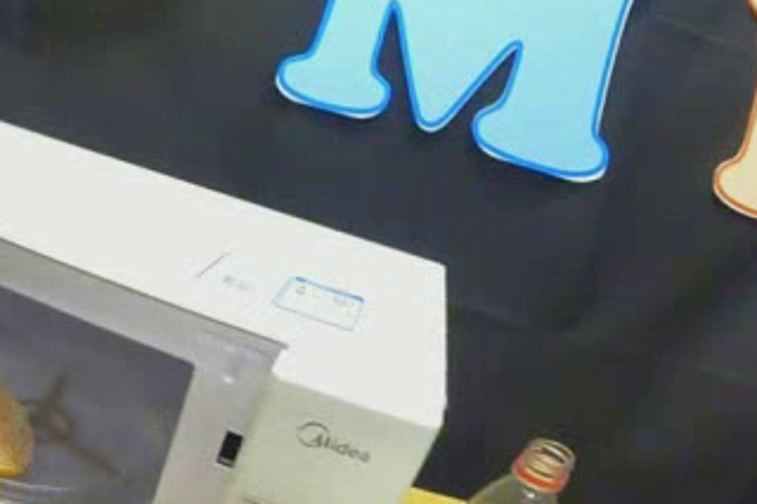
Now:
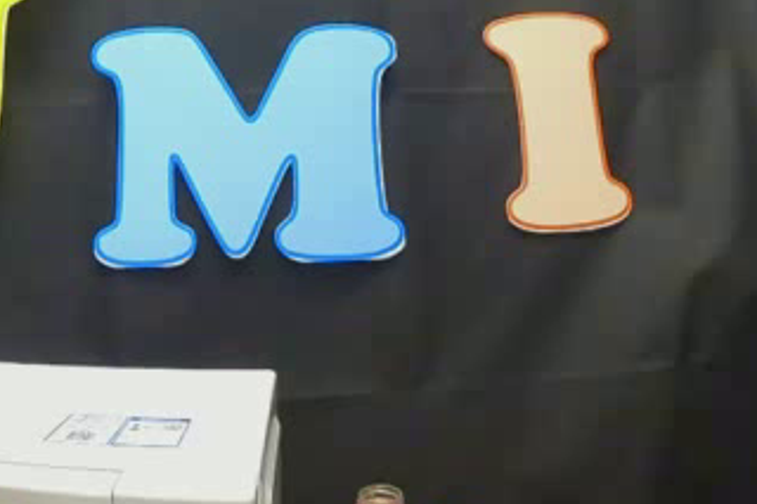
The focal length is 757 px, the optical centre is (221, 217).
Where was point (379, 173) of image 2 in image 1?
[602, 91]
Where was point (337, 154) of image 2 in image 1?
[565, 57]
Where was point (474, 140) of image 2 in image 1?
[706, 92]
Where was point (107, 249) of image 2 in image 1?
[291, 79]
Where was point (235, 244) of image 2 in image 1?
[429, 115]
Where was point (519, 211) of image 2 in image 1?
[725, 182]
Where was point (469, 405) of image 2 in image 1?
[601, 366]
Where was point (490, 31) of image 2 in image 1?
out of view
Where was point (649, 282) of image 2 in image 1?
out of view
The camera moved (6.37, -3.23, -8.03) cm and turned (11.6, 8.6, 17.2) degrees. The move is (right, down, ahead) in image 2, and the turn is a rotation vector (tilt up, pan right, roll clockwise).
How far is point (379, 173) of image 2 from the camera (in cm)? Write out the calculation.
Match in image 1: (602, 91)
Lens distortion: too large to triangulate
Estimated depth: about 81.5 cm
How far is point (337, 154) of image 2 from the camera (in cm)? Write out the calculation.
Match in image 1: (565, 57)
Lens distortion: too large to triangulate
Estimated depth: about 81.9 cm
